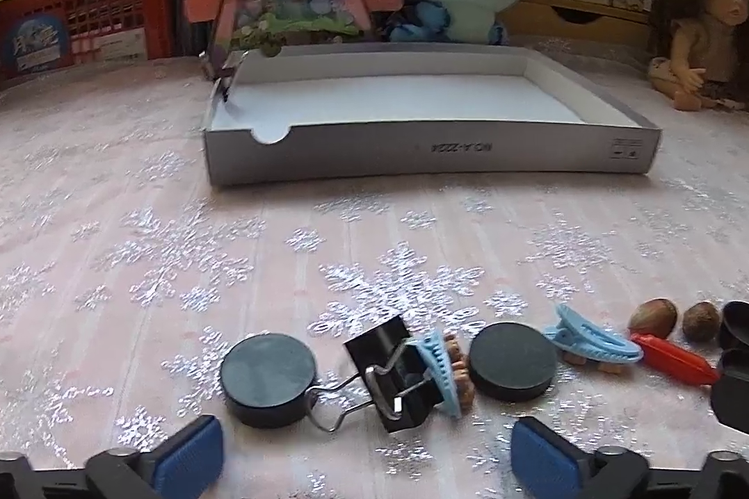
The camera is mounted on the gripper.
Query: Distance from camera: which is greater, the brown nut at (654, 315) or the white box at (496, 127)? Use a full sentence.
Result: Of the brown nut at (654, 315) and the white box at (496, 127), the camera is farther from the white box.
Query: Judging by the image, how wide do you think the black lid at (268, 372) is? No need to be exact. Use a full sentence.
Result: A gripper closing on the black lid at (268, 372) needs an opening of about 3cm.
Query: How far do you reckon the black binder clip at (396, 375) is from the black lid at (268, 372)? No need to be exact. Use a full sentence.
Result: A string stretched from the black binder clip at (396, 375) to the black lid at (268, 372) would measure 4cm.
